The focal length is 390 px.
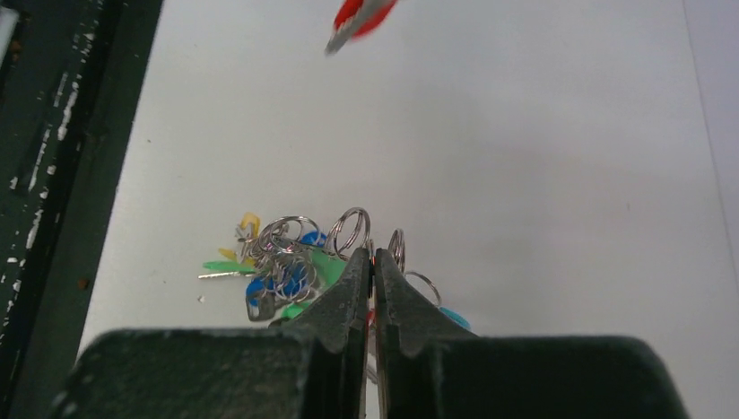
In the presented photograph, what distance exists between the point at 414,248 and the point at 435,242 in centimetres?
2.2

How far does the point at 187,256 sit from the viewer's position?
11.44 inches

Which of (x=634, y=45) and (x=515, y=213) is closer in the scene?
(x=515, y=213)

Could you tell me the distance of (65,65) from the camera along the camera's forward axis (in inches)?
11.56

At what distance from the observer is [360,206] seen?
34.4 cm

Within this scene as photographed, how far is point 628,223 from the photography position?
1.453 ft

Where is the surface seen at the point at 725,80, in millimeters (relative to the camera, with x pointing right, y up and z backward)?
(491, 179, -520)

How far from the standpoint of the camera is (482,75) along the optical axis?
0.427 m

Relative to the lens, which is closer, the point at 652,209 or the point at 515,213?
the point at 515,213

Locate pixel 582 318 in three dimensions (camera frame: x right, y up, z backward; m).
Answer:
(0.220, -0.112, -0.391)

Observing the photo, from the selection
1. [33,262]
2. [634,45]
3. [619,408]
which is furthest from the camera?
[634,45]

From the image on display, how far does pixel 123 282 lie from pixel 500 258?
0.321 meters

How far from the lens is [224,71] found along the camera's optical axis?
33.5 centimetres

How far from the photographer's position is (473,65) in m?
0.427

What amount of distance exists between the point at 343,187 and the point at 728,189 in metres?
0.524

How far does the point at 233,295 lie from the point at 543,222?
0.313 m

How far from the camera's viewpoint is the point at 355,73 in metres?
0.376
